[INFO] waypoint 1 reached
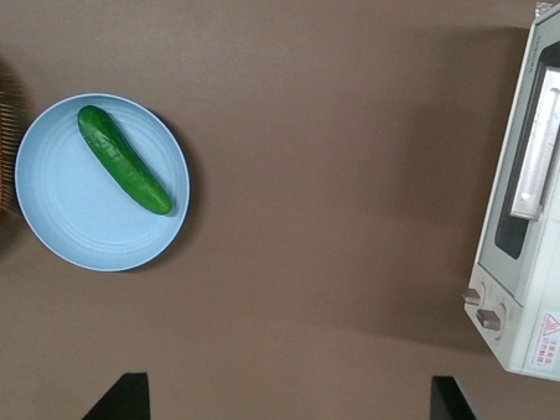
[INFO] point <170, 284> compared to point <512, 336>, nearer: point <512, 336>
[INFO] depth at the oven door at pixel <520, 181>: 409 millimeters
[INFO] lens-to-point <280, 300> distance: 653 millimeters
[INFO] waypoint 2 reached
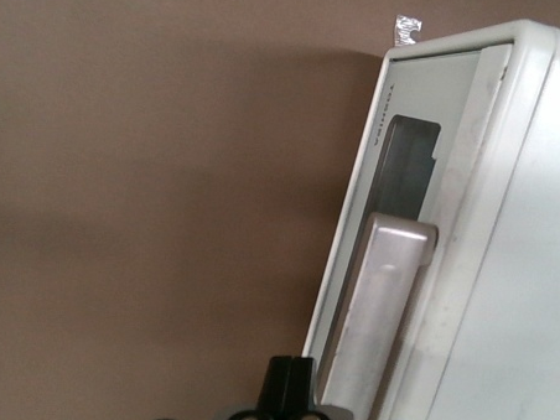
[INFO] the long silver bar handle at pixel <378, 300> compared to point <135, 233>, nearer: the long silver bar handle at pixel <378, 300>
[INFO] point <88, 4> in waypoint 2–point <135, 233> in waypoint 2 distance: 161 millimeters
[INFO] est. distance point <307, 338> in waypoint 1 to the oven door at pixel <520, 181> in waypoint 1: 366 millimeters
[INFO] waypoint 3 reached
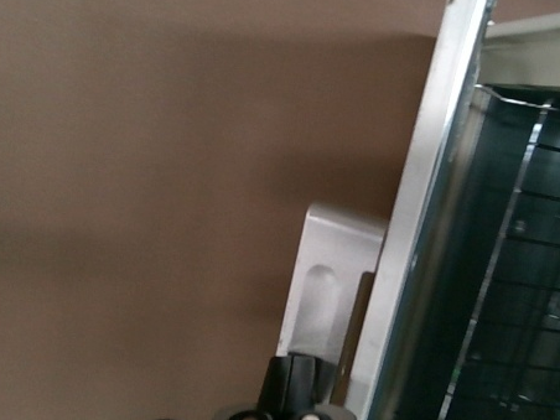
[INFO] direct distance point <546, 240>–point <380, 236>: 144 millimeters
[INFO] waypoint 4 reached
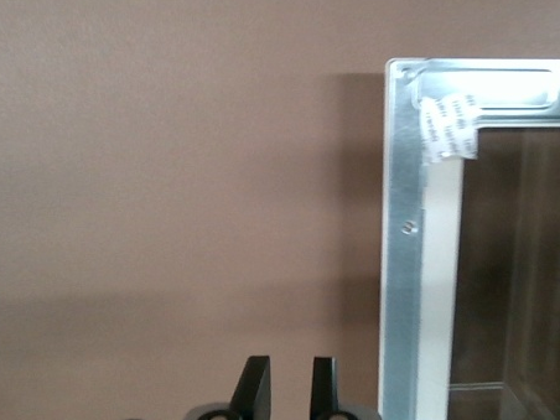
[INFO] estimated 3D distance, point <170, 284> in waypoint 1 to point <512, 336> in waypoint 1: 441 millimeters
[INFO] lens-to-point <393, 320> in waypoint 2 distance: 192 millimeters
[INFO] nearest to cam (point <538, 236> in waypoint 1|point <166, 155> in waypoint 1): point <538, 236> in waypoint 1
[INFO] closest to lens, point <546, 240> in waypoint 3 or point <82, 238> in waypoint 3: point <546, 240> in waypoint 3
